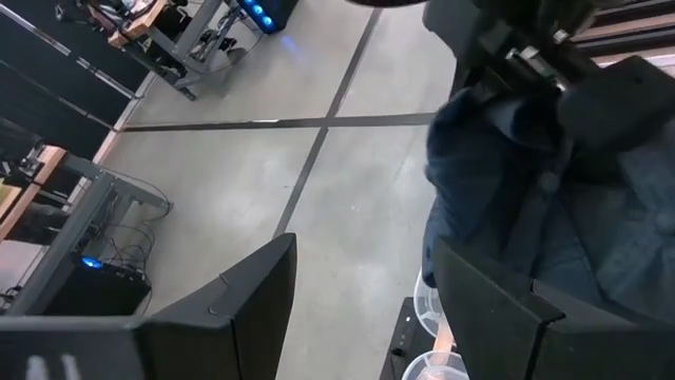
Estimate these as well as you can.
Query: Please report the distance between the fingertips and the dark cloth @ x=594, y=226. Answer in cm. No need to be exact.
Result: Looks like 21cm.
